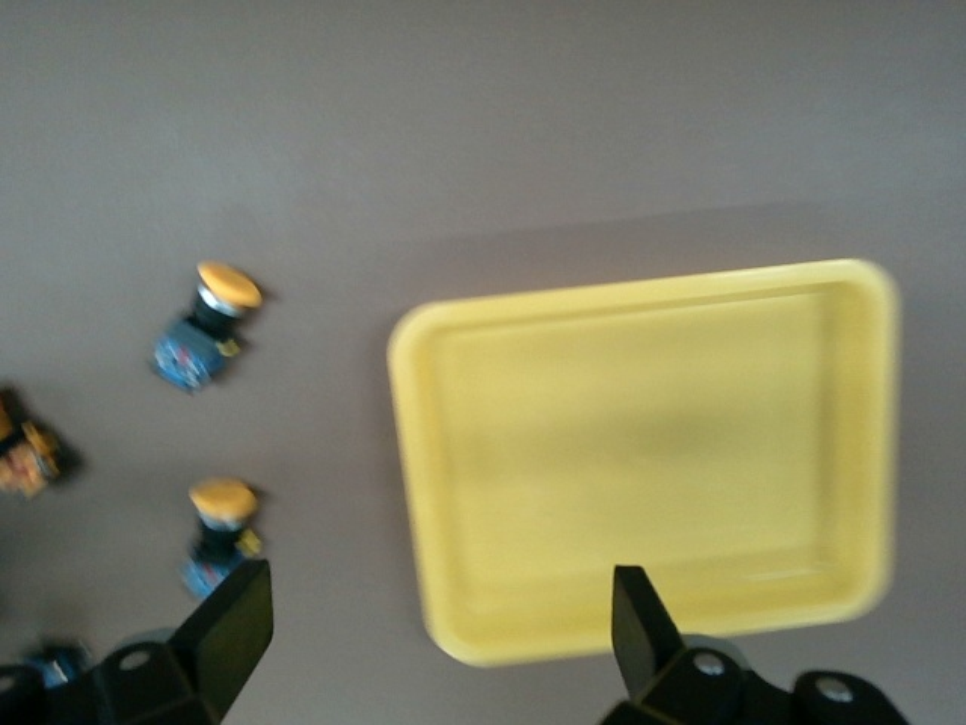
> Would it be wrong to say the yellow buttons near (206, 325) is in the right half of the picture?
yes
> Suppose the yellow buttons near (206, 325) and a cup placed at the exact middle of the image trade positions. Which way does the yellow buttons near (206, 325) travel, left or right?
right
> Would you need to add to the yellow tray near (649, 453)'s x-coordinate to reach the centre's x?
no
